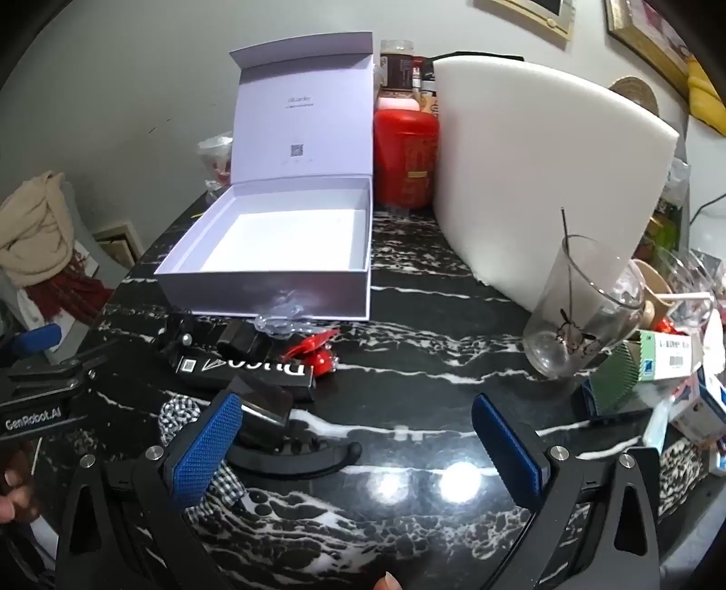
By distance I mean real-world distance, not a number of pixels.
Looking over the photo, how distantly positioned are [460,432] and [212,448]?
0.20m

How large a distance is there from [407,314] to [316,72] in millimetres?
391

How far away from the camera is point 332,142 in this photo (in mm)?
360

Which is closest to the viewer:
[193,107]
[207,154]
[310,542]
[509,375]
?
[310,542]

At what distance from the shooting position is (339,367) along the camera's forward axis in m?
0.25

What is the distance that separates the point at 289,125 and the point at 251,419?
398 millimetres

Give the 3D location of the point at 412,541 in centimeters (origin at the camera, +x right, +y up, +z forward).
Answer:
(3.9, -16.5, 14.6)

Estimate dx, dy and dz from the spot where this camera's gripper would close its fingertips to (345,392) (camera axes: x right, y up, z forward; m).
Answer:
(-0.012, -0.035, 0.106)

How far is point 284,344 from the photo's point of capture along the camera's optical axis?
24.2 centimetres

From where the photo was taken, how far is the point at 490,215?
27.6cm

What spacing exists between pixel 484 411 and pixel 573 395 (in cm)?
22.3

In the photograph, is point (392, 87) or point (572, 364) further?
point (392, 87)

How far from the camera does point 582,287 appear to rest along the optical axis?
15.0 centimetres

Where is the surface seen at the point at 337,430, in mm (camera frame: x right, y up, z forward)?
(-17, -98, 212)

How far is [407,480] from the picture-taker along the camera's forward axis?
0.18 metres

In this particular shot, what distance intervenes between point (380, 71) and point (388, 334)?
41.9 centimetres

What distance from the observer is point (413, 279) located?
1.062ft

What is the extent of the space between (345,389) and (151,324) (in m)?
0.26

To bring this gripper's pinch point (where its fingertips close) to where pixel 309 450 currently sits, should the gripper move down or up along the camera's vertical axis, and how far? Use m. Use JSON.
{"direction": "down", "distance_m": 0.068}

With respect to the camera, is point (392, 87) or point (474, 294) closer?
point (474, 294)

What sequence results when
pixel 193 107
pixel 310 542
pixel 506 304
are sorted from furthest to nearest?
pixel 193 107 > pixel 506 304 > pixel 310 542

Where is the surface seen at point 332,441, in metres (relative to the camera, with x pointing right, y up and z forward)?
(-0.020, -0.105, 0.206)

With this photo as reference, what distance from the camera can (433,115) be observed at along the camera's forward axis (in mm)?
340

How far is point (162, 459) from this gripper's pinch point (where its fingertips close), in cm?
9.2

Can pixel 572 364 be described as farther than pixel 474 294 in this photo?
No

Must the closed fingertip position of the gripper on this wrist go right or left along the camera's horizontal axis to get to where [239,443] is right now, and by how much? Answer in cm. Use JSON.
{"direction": "left", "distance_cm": 9.3}

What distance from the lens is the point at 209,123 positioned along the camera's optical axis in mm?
488
